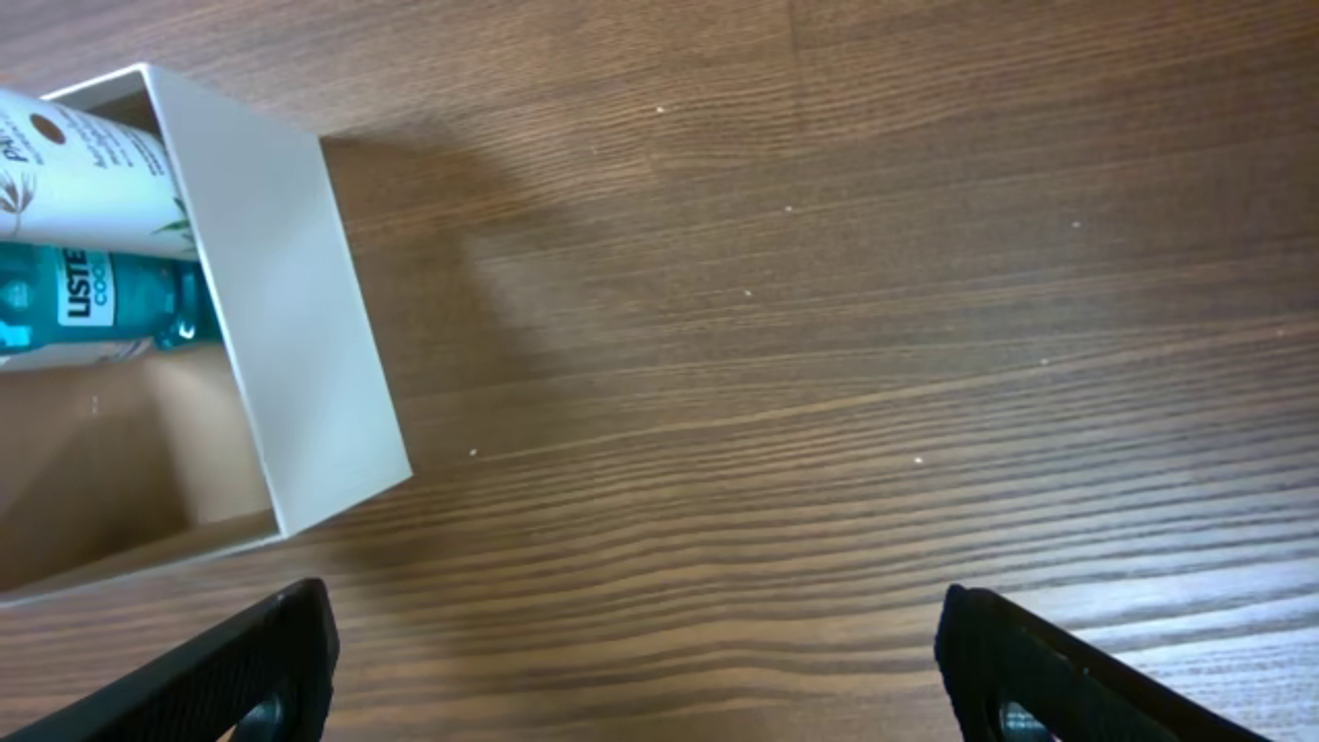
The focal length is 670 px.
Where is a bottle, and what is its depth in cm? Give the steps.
Location: (89, 194)
Edge pixels: (89, 249), (103, 119)
Size in pixels = sqrt((103 - 89)^2 + (249 - 119)^2) = 131 px
Real size: about 4.7 cm
Depth = focal length * real size / size in pixels = 670 * 4.7 / 131 = 24.0 cm
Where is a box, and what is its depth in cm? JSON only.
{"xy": [186, 454], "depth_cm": 36.5}
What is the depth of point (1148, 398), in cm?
30.7
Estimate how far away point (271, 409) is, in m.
0.260
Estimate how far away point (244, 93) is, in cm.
34.7
